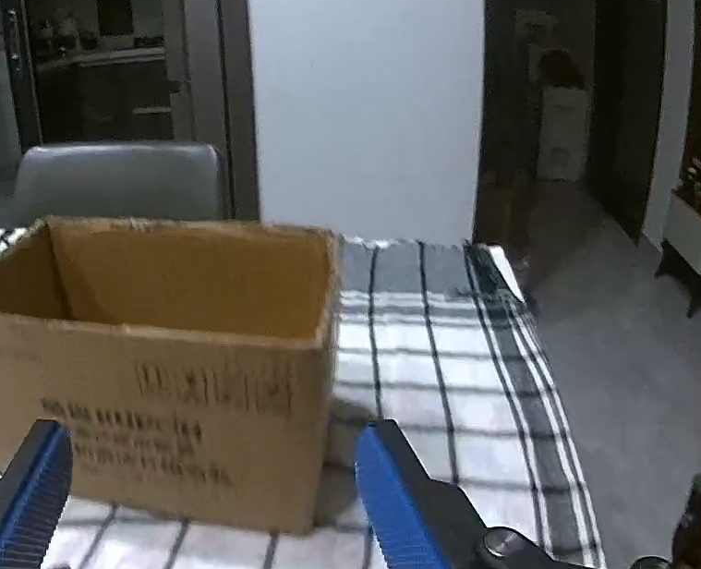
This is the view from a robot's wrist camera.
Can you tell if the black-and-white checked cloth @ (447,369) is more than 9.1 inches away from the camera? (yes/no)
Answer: Yes.
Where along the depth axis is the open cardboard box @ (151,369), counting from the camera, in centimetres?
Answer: 27.6 centimetres.
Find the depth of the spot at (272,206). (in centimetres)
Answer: 155.3 centimetres.
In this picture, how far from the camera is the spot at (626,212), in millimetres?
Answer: 2793 millimetres.
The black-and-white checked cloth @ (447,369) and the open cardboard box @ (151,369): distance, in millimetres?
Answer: 302 millimetres.
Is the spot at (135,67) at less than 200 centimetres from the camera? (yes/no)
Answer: No.
